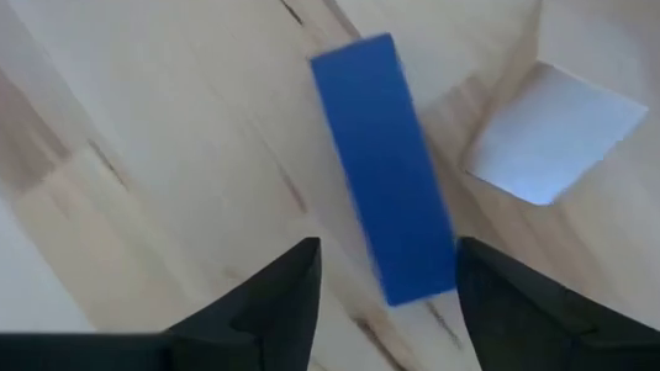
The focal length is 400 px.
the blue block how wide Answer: 22 millimetres
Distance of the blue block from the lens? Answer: 107 millimetres
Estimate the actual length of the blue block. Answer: 71 millimetres
